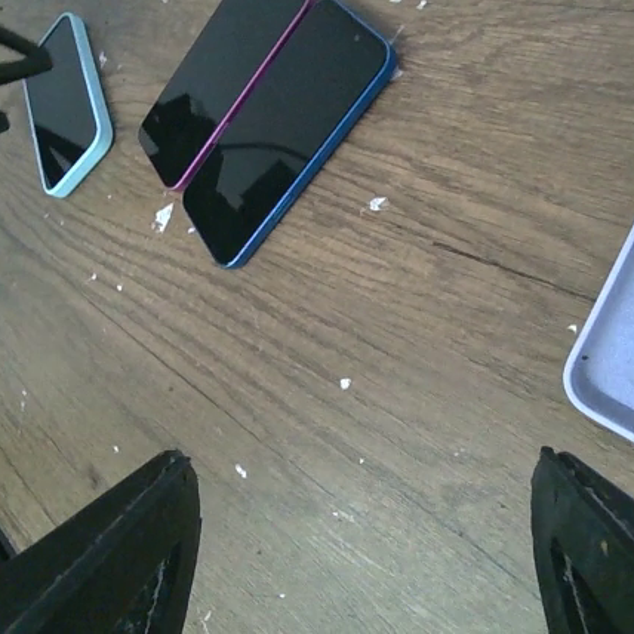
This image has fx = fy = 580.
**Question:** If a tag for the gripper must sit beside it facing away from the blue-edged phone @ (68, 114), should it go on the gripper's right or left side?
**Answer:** right

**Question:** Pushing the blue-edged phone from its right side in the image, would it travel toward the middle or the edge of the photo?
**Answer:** the edge

